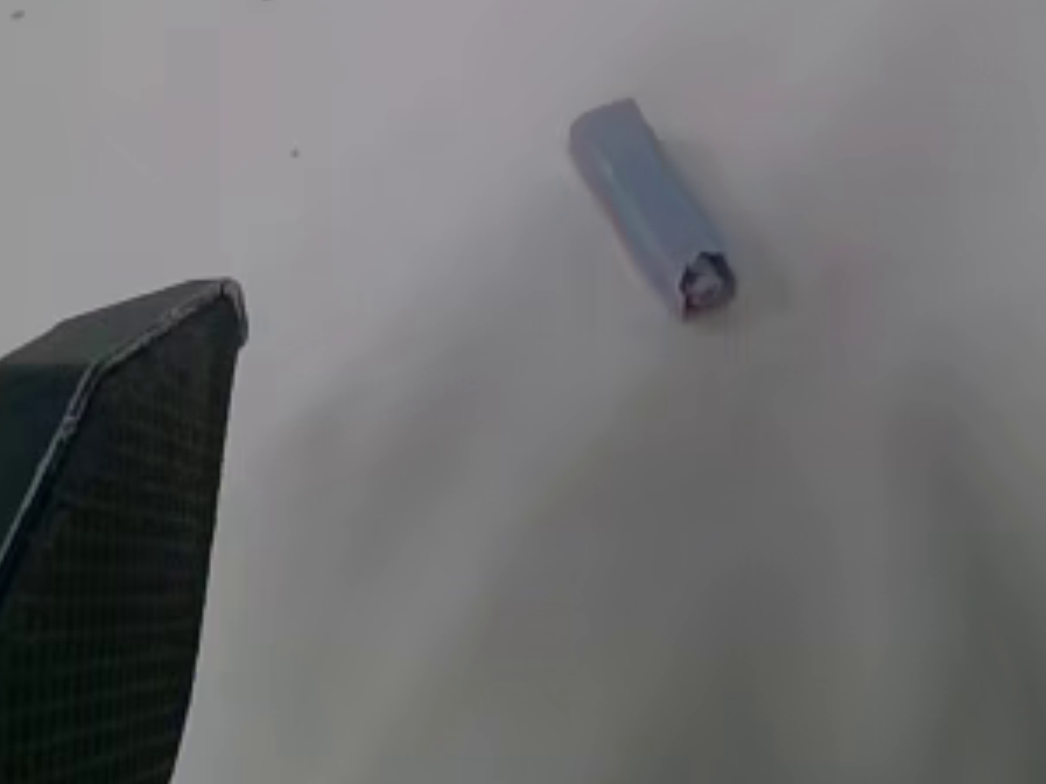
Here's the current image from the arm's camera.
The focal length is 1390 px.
The cap seen at x=648, y=204 is how far from the camera, in cm?

16.8 centimeters.

Looking at the picture, what's the actual width of the cap seen at x=648, y=204, in cm?

1.1 centimeters.

